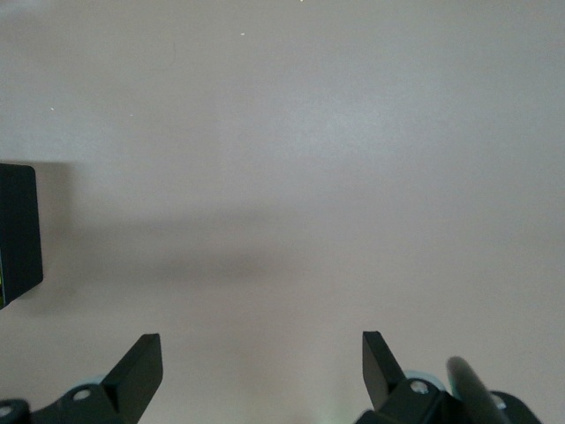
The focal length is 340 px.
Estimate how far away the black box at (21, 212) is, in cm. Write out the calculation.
Actual size ≈ 22.3 cm
Edge pixels: (21, 165), (21, 294)
Size in the image = 294 − 165 = 129 px
Depth = focal length × actual size ÷ size in the image = 340 × 22.3 ÷ 129 = 58.8 cm
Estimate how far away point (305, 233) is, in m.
0.634
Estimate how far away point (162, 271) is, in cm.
65.0
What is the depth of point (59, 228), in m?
0.639
